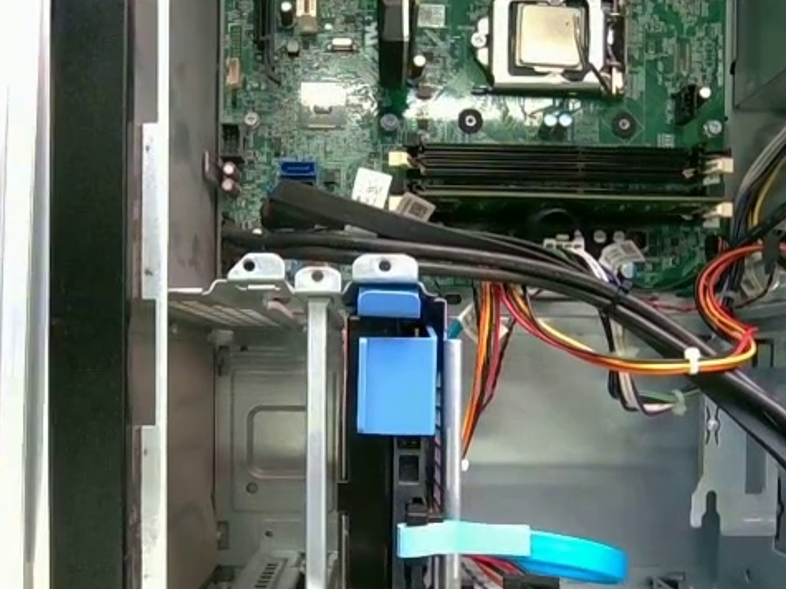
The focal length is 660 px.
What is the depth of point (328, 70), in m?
0.317
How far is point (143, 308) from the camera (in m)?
0.165
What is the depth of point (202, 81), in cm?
29.0
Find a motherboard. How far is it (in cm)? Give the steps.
Pixel: (525, 108)
Edge pixels: (222, 121), (723, 136)
Size in pixels = √((723 - 222)² + (136 - 121)²) = 501 px
Actual size ≈ 24.6 cm
Distance from the camera = focal length × actual size / size in pixels = 660 × 24.6 / 501 = 32.4 cm
